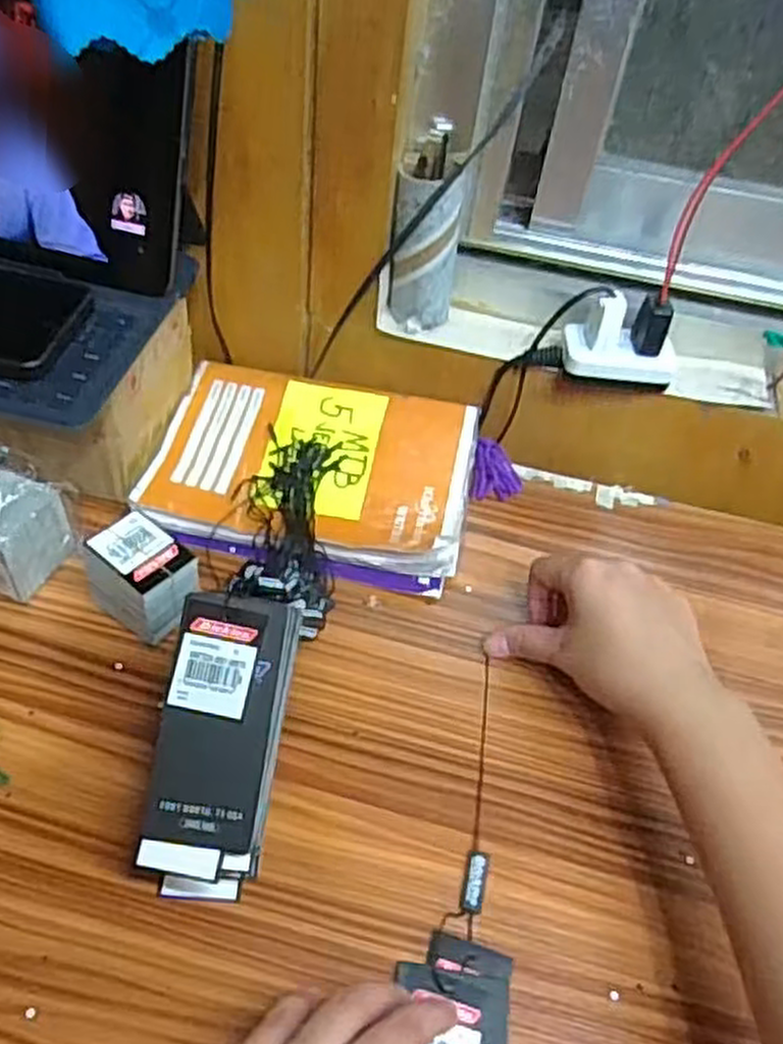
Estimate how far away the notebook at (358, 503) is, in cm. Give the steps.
Endpoints: (158, 449), (469, 501)
Real size ≈ 20.9 cm
Apparent size = sqrt((469 - 158)^2 + (501 - 449)^2) = 315 px
Focal length ≈ 810 px
Distance from the camera = focal length * real size / apparent size = 810 * 20.9 / 315 = 53.7 cm
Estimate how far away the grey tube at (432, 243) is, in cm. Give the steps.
Endpoints: (433, 180), (416, 333)
Real size ≈ 10.0 cm
Apparent size = sqrt((433 - 416)^2 + (333 - 180)^2) = 154 px
Distance from the camera = focal length * real size / apparent size = 810 * 10.0 / 154 = 52.6 cm
